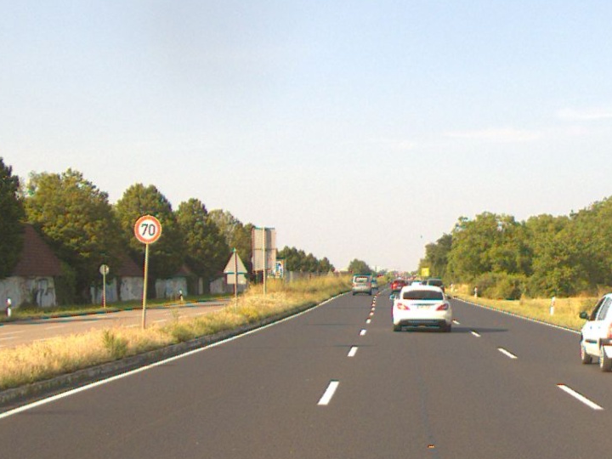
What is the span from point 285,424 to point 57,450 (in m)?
2.90

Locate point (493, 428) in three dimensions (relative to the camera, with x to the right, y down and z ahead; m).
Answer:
(2.01, 2.04, 14.57)

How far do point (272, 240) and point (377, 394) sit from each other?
195 feet

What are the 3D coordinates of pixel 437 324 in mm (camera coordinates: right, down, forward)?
(4085, 2814, 42507)

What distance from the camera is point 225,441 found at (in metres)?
13.6

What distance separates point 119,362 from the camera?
24.6 metres

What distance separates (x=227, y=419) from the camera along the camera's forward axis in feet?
50.7

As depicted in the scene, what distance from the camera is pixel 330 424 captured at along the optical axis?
15023mm

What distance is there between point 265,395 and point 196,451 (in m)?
6.15

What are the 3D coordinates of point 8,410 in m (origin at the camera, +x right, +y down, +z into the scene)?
(-3.51, 2.05, 16.64)

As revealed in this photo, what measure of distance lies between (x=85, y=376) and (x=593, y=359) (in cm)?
1009

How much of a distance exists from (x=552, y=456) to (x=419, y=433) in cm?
223

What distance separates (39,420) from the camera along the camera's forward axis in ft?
51.1

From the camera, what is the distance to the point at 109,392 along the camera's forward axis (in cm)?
1918

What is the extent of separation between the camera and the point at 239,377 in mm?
22484

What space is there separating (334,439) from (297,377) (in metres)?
9.00

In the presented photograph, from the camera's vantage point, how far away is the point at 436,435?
1391 centimetres

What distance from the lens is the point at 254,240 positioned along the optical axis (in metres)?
78.4
